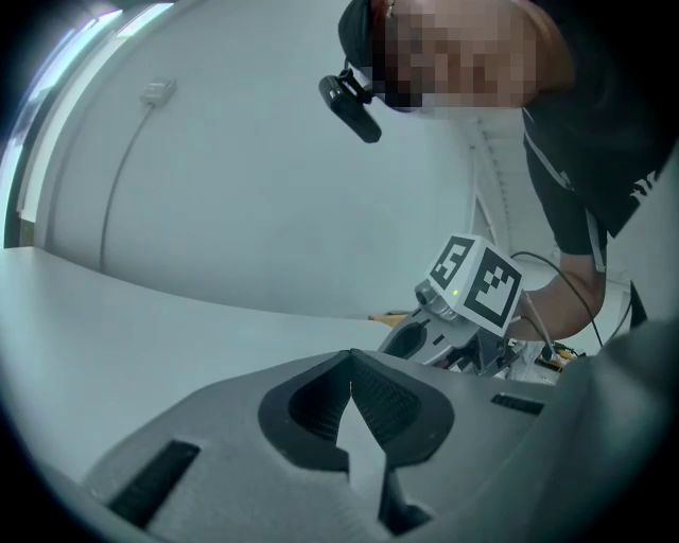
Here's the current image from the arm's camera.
<question>Check which of the spot at (316, 240) and the spot at (340, 292) is farther from the camera.</question>
<answer>Comparing the spot at (340, 292) and the spot at (316, 240), the more distant object is the spot at (340, 292).</answer>
<question>depth from camera for the spot at (325, 286)
In centimetres, please.</question>
<answer>The distance from the camera to the spot at (325, 286) comes out to 57.0 cm.</answer>
<question>Estimate the distance from the camera to the spot at (394, 245). In centimetres, please.</question>
<answer>The scene depth at the spot at (394, 245) is 74.0 cm.</answer>
<question>What's the additional depth of the spot at (468, 188) compared with the spot at (229, 319) in centimetres?</question>
<answer>The additional distance from the camera to the spot at (468, 188), beyond the spot at (229, 319), is 95.9 cm.</answer>
<question>Estimate depth: the spot at (260, 134). In centimetres, please.</question>
<answer>The z-distance from the camera to the spot at (260, 134) is 35.0 cm.</answer>
<question>The spot at (325, 286) and the spot at (468, 188): distance in centimetres?</question>
<answer>distance from the spot at (325, 286) to the spot at (468, 188) is roughly 173.8 cm</answer>
